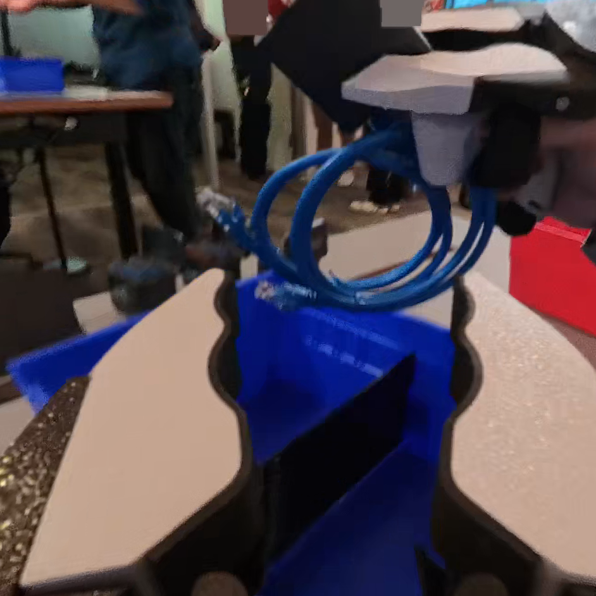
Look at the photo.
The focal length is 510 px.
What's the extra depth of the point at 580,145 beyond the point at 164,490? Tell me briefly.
Close to 6.4 inches.
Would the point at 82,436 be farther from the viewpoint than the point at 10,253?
no
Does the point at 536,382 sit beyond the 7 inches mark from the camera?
no
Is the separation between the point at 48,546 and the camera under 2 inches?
no
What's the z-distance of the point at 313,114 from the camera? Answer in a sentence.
The camera is 182.5 inches from the point at 313,114.
